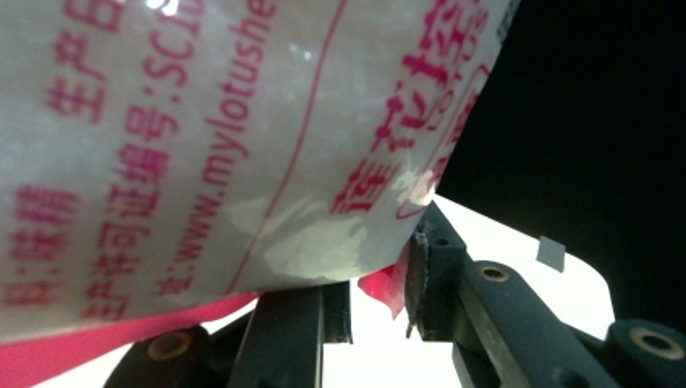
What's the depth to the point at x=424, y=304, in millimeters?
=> Around 78 millimeters.
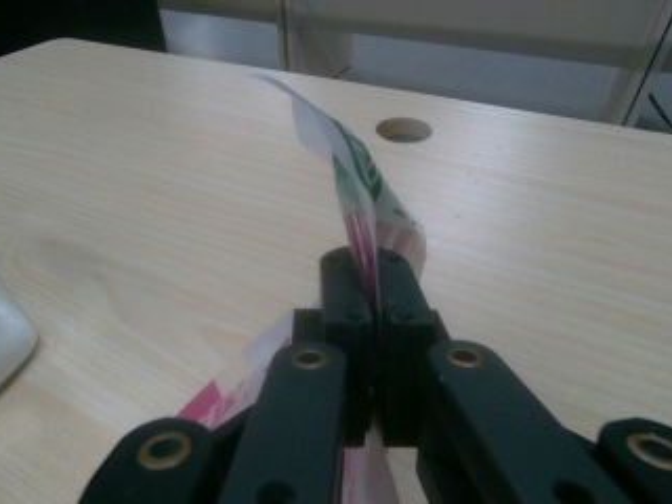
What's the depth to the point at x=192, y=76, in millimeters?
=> Around 539 millimeters.
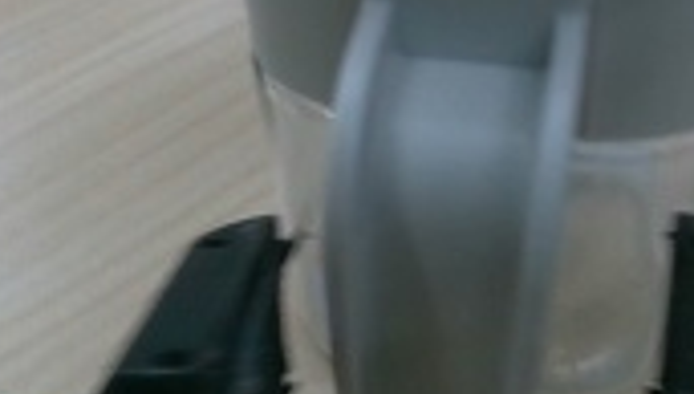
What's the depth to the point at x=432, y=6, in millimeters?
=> Around 104 millimeters.
